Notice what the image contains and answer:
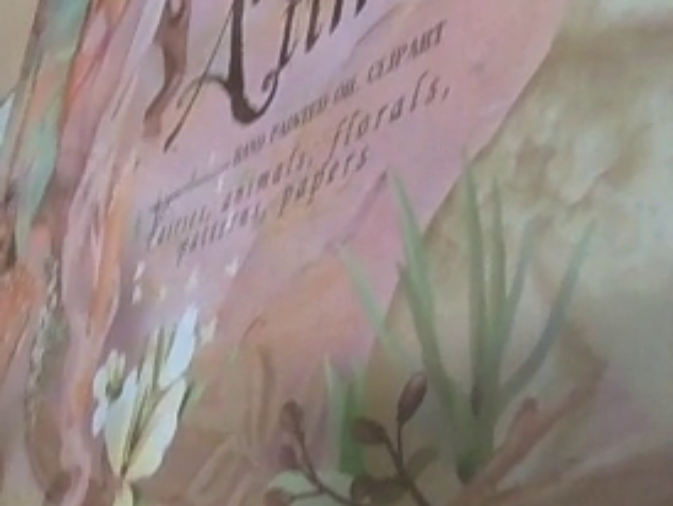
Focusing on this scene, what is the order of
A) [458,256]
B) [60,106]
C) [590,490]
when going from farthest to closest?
[60,106]
[458,256]
[590,490]

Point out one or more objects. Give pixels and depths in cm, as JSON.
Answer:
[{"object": "tin box", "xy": [625, 187], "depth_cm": 7.5}]

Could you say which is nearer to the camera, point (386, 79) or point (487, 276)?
point (487, 276)

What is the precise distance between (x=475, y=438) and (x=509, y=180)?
2.3 centimetres

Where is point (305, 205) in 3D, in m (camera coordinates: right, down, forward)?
(-0.003, -0.005, 0.117)

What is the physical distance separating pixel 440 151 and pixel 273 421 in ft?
0.12

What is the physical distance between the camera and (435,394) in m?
0.09

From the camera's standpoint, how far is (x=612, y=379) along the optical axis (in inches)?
2.74

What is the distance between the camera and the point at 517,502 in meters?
0.07

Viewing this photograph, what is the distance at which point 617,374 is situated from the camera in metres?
0.07

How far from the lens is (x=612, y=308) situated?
72mm

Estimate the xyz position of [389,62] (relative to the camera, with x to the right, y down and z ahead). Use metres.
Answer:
(0.006, -0.021, 0.110)

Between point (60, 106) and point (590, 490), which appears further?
point (60, 106)

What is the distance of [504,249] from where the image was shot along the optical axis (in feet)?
0.28

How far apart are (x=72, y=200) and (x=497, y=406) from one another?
133 mm

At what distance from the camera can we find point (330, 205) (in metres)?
0.11

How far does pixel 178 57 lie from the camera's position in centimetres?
16.7

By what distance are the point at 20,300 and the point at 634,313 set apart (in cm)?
16.1
